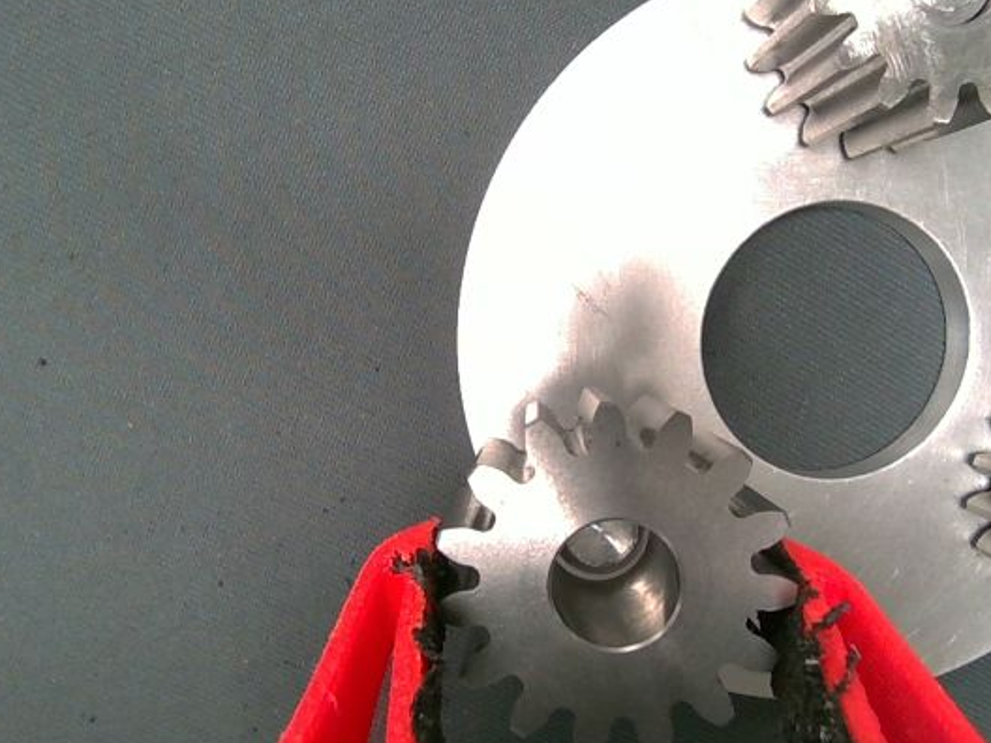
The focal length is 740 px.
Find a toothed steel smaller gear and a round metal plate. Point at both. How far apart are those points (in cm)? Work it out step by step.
Toothed steel smaller gear: pixel (562, 520), depth ≈ 8.2 cm
Round metal plate: pixel (640, 173), depth ≈ 13.0 cm
Gap in the image plane ≈ 5.5 cm
Depth gap = 13.0 - 8.2 = 4.8 cm
Distance = √(gap in the image plane² + depth gap²) = √(5.5² + 4.8²) = 7.3 cm
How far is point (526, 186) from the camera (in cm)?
13.0
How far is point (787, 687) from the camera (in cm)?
8.2
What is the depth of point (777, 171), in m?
0.131
